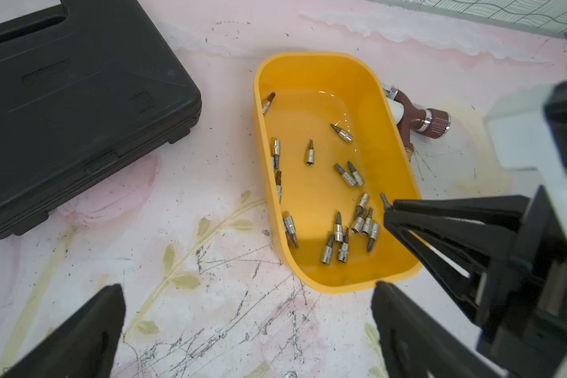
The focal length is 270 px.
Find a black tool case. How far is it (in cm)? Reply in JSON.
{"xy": [28, 104], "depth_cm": 23.6}
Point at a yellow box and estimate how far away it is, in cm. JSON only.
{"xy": [327, 88], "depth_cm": 37.1}
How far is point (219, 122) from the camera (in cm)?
33.9
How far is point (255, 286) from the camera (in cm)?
28.2
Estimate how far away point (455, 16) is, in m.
0.525
